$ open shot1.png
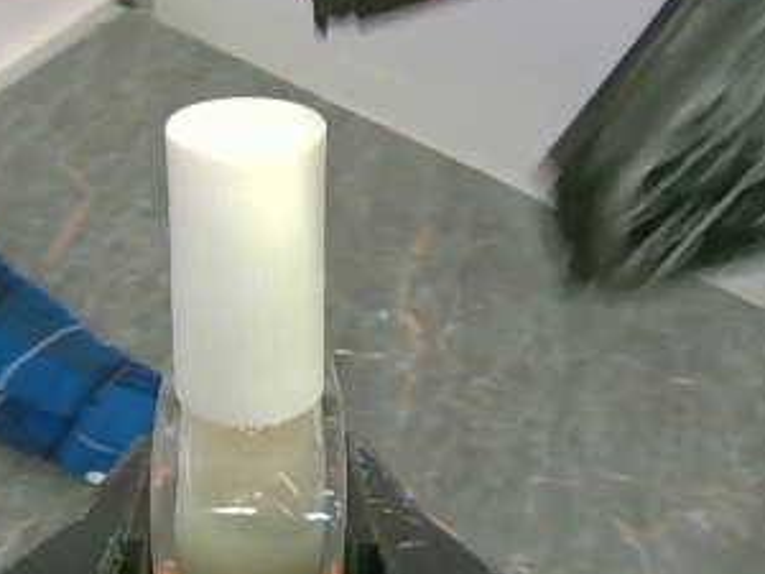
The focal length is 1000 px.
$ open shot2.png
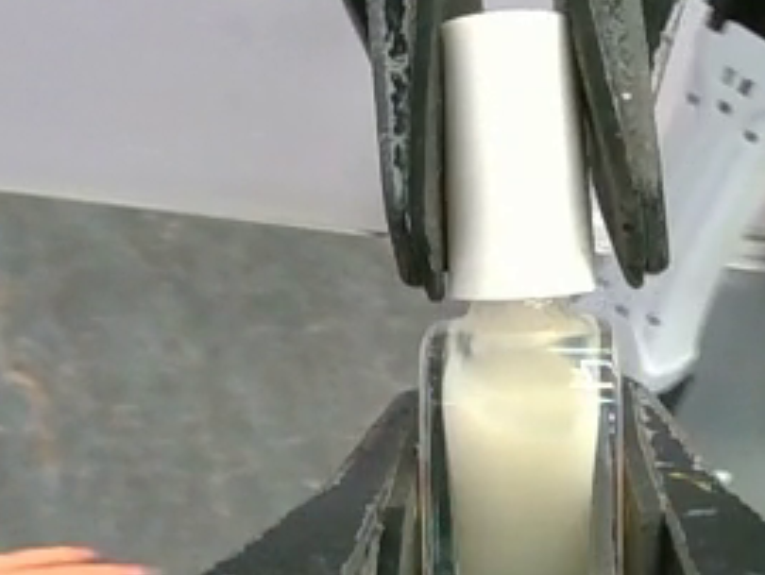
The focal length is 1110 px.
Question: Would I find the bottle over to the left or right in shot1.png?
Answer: left

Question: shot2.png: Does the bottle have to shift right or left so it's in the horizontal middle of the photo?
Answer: left

